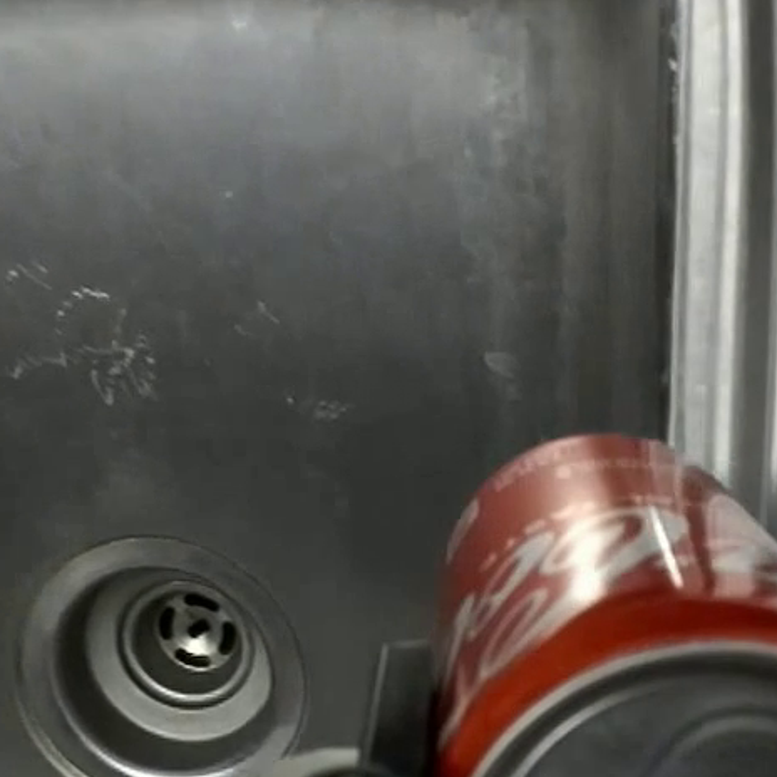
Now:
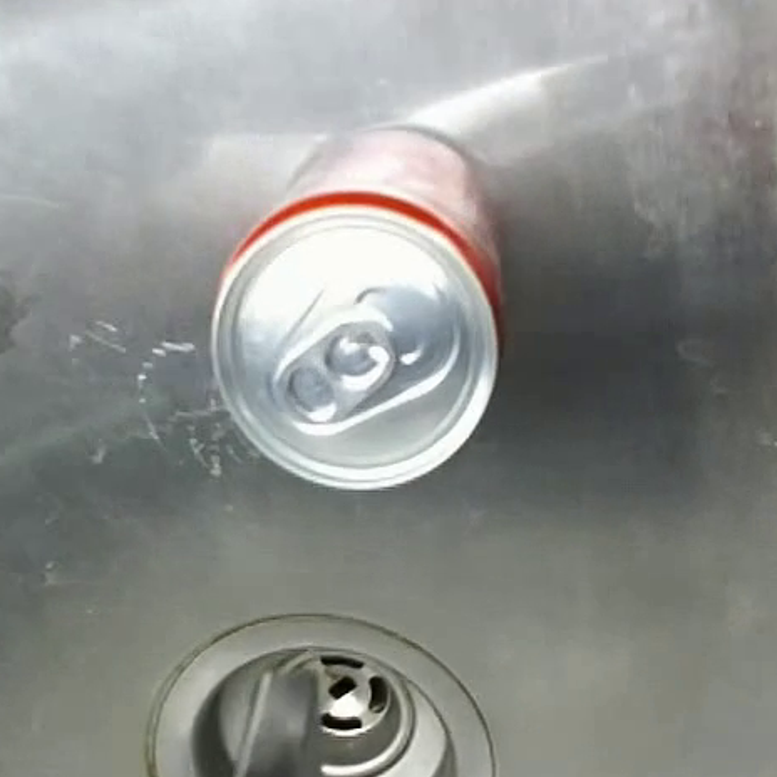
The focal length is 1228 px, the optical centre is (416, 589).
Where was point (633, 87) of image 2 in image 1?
[468, 150]
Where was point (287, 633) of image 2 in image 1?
[151, 554]
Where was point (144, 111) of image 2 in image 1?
[96, 103]
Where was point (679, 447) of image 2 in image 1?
[478, 440]
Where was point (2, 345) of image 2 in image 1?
out of view
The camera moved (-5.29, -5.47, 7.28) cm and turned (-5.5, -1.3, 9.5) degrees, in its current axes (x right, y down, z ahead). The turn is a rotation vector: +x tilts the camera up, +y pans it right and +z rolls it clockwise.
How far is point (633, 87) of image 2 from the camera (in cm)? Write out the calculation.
Match in image 1: (468, 150)
Lens distortion: small
Without the rotation = (468, 150) rotated by (5.5, 1.3, -9.5) degrees = (412, 7)
Parallax in x = 412 − 633 = -221 px
Pixels from centre = 412 − 416 = -4 px
Depth = (focal length × move right − pixels from centre × move ahead) / parallax = (1228 × (-5.29) − (-4) × 7.28) / (-221) = (-6496.12 − (-29.12)) / (-221) = -6467 / (-221) = 29.3 cm
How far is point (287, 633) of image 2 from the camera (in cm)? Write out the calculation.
Match in image 1: (151, 554)
Lens distortion: small
Without the rotation = (151, 554) rotated by (5.5, 1.3, -9.5) degrees = (167, 478)
Parallax in y = 478 − 633 = -155 px
Pixels from centre = 478 − 589 = -111 px
Depth = (focal length × move down − pixels from centre × move ahead) / parallax = (1228 × (-5.47) − (-111) × 7.28) / (-155) = (-6717.16 − (-808.08)) / (-155) = -5909.08 / (-155) = 38.1 cm
